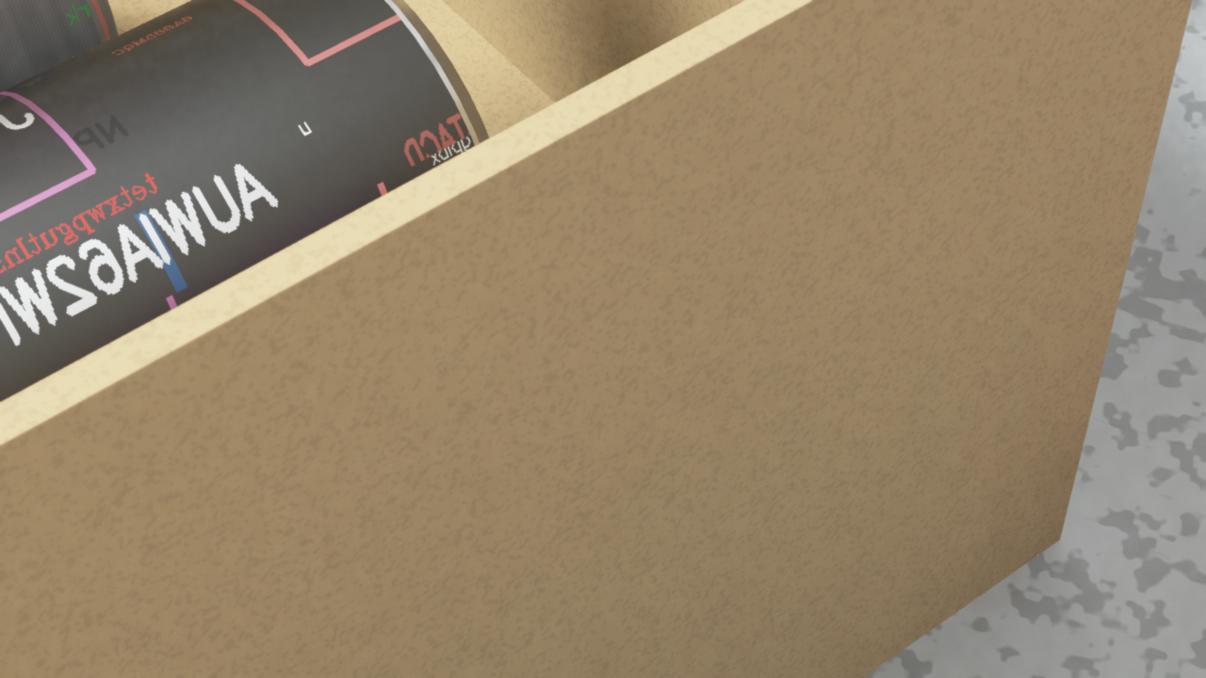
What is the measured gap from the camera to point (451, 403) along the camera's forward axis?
300 millimetres

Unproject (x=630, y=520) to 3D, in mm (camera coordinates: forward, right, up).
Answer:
(347, 4, -25)

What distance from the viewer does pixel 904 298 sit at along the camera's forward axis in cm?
35.8

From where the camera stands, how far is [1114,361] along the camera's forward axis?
1.586 ft

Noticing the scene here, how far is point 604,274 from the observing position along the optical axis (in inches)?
11.96

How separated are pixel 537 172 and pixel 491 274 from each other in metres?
0.014

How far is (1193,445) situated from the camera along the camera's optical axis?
470mm

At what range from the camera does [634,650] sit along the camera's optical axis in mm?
372

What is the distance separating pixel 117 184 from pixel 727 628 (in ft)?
0.397

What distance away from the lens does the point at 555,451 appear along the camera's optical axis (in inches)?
12.69

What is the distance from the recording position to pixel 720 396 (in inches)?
13.44

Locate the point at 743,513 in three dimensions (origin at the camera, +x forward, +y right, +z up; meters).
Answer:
(0.368, 0.020, -0.025)

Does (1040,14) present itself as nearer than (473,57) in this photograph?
Yes

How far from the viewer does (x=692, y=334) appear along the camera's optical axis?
0.326m

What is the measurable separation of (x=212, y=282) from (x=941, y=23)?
14.4 cm

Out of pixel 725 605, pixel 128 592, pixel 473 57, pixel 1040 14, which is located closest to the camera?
pixel 128 592

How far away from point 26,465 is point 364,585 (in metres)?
0.065

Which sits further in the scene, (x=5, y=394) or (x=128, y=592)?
(x=5, y=394)

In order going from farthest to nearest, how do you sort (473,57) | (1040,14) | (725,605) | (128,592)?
(473,57)
(725,605)
(1040,14)
(128,592)

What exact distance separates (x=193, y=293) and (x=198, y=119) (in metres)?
0.029

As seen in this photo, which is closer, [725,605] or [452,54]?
[725,605]

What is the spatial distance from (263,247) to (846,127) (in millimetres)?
130

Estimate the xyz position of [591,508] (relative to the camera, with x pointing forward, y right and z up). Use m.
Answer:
(0.337, -0.002, -0.023)
